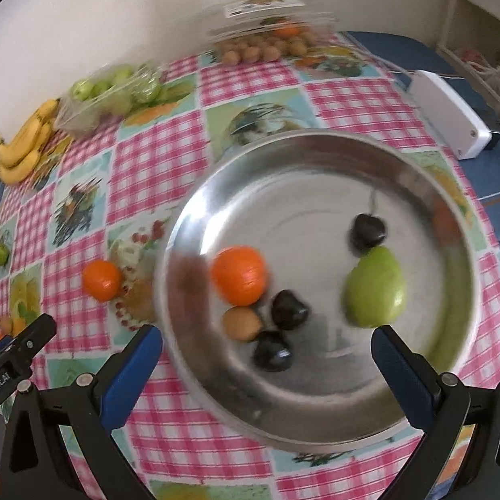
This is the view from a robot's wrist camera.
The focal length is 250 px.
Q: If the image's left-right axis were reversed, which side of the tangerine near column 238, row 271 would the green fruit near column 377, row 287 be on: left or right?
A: Left.
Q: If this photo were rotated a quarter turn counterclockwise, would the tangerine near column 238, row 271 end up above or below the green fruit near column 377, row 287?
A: Below.
